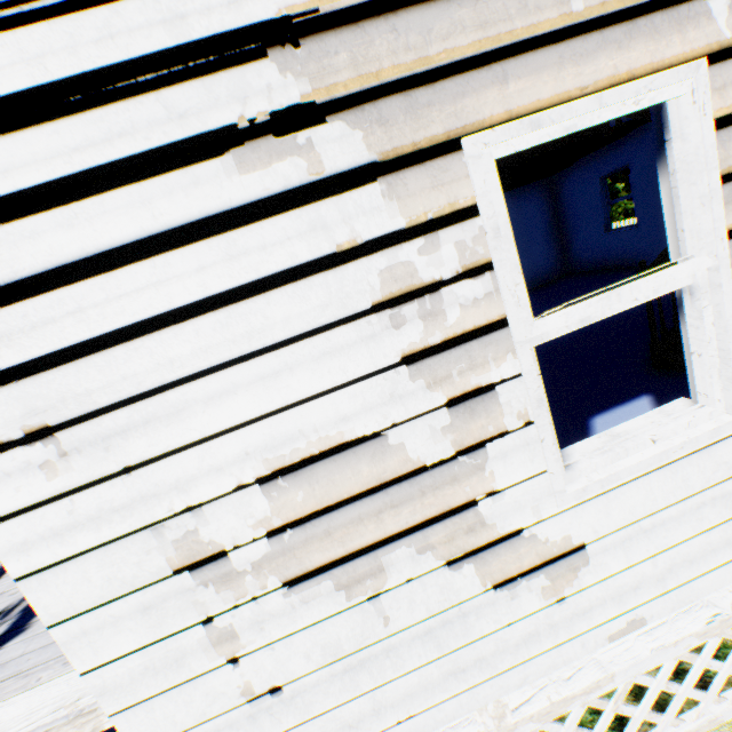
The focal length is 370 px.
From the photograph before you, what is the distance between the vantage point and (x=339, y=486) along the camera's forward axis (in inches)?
58.4

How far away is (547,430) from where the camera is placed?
158 centimetres

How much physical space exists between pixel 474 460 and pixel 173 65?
176cm

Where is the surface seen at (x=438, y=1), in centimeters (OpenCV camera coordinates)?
(25, -123, 124)

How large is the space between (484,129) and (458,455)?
1259 millimetres

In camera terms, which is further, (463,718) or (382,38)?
(463,718)

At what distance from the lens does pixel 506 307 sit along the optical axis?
1451 mm

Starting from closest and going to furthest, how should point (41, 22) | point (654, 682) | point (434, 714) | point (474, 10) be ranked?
point (41, 22), point (474, 10), point (434, 714), point (654, 682)

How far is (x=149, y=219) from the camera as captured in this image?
1206 millimetres

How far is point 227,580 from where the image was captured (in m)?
1.47

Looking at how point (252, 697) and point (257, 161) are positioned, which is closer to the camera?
point (257, 161)

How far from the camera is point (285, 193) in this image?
4.14ft

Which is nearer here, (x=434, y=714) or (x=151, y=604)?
(x=151, y=604)

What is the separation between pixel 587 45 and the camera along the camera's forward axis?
4.40 ft

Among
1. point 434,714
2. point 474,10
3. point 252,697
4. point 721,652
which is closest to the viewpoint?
point 474,10

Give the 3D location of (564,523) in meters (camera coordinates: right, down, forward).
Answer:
(0.92, 0.73, 1.70)

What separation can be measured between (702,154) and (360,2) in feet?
4.76

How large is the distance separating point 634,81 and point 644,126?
924 cm

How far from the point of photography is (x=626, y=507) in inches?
68.7

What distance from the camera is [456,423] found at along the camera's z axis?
59.9 inches

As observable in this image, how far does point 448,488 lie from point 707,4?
2.13 meters

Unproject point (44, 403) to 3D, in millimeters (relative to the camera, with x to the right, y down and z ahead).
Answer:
(-1100, 127, 1251)

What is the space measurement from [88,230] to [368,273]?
0.93m
